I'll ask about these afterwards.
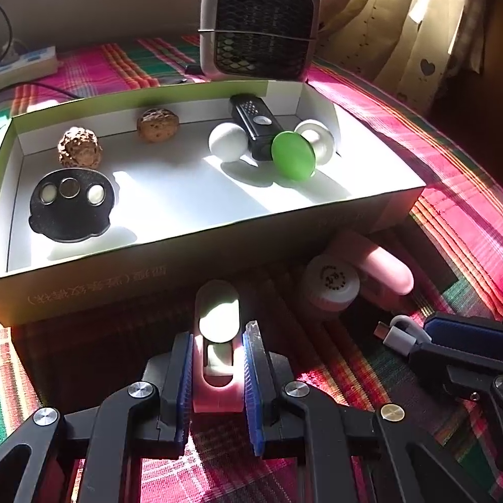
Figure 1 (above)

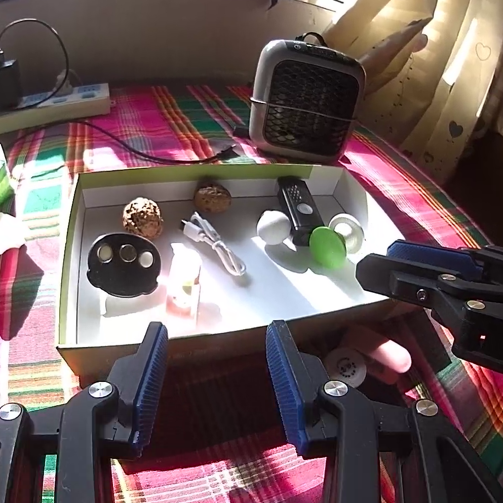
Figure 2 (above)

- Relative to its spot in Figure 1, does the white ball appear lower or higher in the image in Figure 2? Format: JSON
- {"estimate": "lower"}
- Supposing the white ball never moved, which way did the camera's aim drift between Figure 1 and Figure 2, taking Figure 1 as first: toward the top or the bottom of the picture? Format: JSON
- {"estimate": "the top"}
